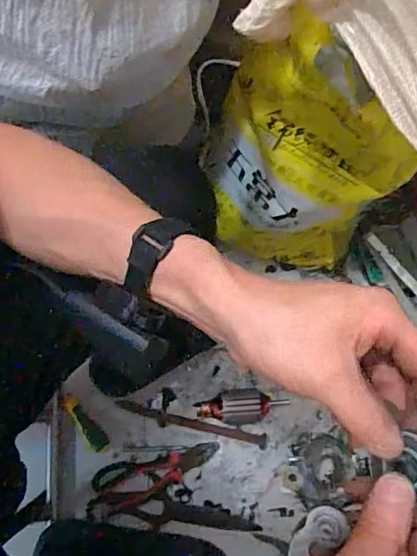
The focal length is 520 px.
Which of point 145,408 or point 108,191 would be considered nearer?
point 108,191

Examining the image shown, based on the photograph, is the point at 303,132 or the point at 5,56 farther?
the point at 303,132

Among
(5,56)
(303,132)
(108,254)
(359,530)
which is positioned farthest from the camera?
(303,132)

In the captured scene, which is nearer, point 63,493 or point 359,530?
point 359,530

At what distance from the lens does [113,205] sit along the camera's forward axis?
0.347m

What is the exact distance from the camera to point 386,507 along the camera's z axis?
26.6cm

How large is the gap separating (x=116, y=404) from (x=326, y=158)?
1.693 ft

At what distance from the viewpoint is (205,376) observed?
34.10 inches

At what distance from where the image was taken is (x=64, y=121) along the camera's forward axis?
0.483 meters

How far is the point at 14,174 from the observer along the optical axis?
355 mm

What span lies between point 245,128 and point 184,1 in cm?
25.5

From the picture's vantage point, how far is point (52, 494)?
2.625 feet

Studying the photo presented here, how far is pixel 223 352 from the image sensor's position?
87.1 centimetres

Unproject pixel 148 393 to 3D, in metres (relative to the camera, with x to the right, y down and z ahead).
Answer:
(-0.099, 0.190, 0.854)

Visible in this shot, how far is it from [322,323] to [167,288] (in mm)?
101

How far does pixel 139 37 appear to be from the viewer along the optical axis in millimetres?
380

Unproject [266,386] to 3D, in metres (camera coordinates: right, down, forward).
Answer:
(0.095, 0.179, 0.857)

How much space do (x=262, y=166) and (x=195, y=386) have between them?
39.4cm

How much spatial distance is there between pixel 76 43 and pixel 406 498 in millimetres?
358

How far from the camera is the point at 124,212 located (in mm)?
346

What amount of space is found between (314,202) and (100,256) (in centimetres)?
35.7

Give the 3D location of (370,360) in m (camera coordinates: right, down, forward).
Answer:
(0.100, 0.051, 0.320)

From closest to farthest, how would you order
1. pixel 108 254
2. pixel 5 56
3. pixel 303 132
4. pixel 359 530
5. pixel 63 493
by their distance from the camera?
pixel 359 530 → pixel 108 254 → pixel 5 56 → pixel 303 132 → pixel 63 493
